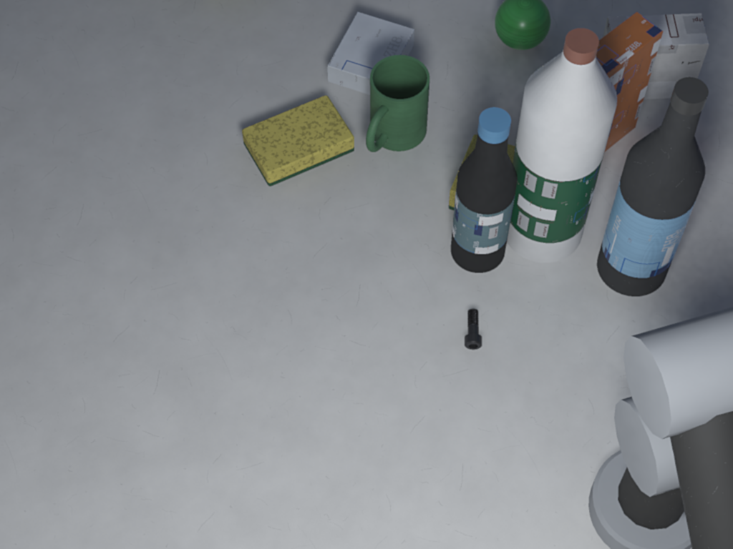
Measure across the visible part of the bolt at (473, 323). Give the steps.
Physical size ≈ 4.2 cm
Edges: (473, 309), (473, 349)
Apparent size = 349 - 309 = 40 px
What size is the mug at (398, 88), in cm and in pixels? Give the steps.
Physical size ≈ 10.9 cm
Edges: (395, 151), (401, 55)
Apparent size = sqrt((401 - 395)^2 + (151 - 55)^2) = 96 px
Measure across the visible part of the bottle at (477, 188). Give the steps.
Physical size ≈ 5.9 cm
Edges: (457, 185), (515, 194)
Apparent size = sqrt((515 - 457)^2 + (194 - 185)^2) = 59 px
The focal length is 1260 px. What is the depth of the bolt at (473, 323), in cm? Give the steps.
Depth = focal length * physical size / apparent size = 1260 * 4.2 / 40 = 132.3 cm
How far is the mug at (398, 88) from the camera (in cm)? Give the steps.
Depth = focal length * physical size / apparent size = 1260 * 10.9 / 96 = 143.1 cm
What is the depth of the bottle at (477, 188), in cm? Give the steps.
Depth = focal length * physical size / apparent size = 1260 * 5.9 / 59 = 126.0 cm
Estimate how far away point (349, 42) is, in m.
1.50
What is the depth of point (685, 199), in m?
1.20
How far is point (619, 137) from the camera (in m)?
1.45
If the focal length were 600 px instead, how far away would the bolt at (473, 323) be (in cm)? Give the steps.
Depth = focal length * physical size / apparent size = 600 * 4.2 / 40 = 63.0 cm
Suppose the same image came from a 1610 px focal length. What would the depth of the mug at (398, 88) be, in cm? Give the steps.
Depth = focal length * physical size / apparent size = 1610 * 10.9 / 96 = 182.8 cm
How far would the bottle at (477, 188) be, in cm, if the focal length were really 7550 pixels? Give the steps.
Depth = focal length * physical size / apparent size = 7550 * 5.9 / 59 = 755.0 cm
